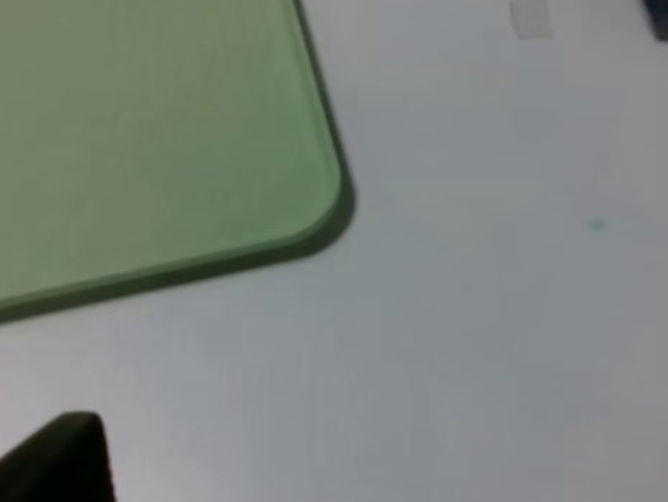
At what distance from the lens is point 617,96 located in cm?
43.4

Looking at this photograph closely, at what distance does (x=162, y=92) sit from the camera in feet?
1.443

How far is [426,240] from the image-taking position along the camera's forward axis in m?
0.399

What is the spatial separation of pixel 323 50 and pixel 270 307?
152mm

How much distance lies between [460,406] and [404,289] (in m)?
0.059

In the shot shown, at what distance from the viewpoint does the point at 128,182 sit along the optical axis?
414mm

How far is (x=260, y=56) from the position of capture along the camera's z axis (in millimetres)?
451

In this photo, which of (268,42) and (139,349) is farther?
(268,42)

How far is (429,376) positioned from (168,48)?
0.219 metres

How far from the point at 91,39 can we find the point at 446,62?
183 mm

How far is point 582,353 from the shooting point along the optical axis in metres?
0.366

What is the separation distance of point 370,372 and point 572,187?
13.3 cm

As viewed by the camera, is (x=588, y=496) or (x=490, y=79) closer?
(x=588, y=496)

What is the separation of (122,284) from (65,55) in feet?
0.447

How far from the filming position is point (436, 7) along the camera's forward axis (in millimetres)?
472

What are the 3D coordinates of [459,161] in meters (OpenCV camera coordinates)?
(0.061, -0.044, 0.420)

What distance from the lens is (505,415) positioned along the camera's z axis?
35.4 centimetres

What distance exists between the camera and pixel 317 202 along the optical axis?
1.327 ft

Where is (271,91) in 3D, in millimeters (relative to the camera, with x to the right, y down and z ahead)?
(-31, -80, 439)

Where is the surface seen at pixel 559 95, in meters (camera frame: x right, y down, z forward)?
(0.114, -0.079, 0.436)
